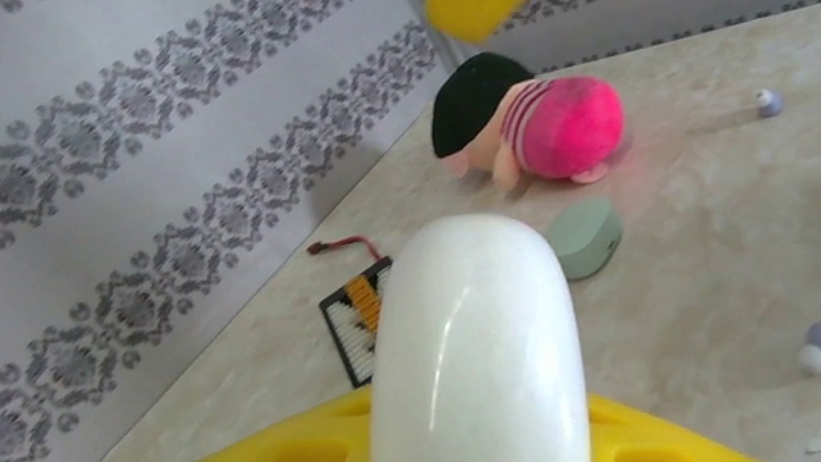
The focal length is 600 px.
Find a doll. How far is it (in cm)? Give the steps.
Pixel: (506, 122)
Endpoints: (511, 189), (538, 80)
Apparent size = √((538 − 511)² + (189 − 80)²) = 112 px
Physical size ≈ 9.1 cm
Depth = focal length × physical size ÷ apparent size = 600 × 9.1 ÷ 112 = 48.8 cm
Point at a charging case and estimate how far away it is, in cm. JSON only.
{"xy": [584, 234], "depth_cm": 37.3}
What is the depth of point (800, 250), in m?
0.313
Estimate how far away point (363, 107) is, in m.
0.719
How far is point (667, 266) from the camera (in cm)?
35.1
